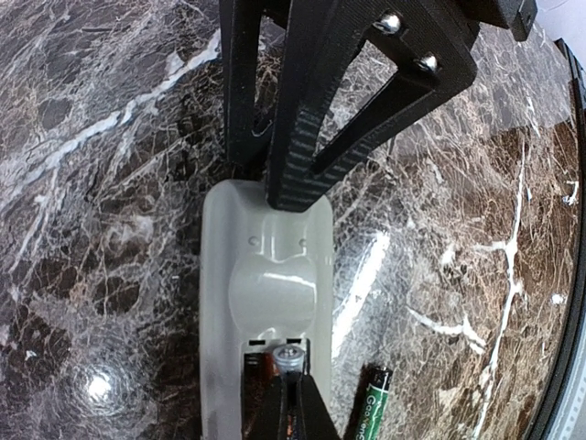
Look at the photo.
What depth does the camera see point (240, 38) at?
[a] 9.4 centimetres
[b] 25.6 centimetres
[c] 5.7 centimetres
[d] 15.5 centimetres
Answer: a
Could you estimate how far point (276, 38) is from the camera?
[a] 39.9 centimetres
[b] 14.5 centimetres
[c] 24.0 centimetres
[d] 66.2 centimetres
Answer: b
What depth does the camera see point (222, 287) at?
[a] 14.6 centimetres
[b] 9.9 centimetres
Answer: b
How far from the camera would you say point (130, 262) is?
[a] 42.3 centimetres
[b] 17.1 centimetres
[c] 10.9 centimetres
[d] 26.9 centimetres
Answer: c
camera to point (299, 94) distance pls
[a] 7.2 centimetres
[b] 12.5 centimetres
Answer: a
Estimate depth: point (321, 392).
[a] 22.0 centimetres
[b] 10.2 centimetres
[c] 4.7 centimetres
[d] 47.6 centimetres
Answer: b
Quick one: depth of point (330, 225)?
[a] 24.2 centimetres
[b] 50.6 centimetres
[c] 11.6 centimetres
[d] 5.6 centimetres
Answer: c
